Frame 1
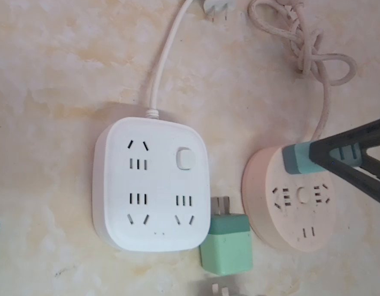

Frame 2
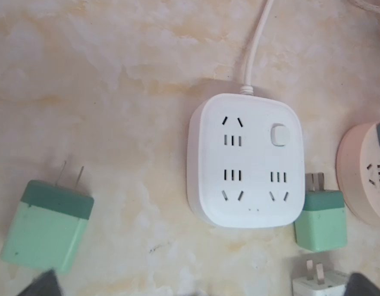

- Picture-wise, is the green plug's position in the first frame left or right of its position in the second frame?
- left
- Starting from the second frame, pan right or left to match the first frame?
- right
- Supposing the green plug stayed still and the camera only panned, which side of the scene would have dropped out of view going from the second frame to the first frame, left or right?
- left
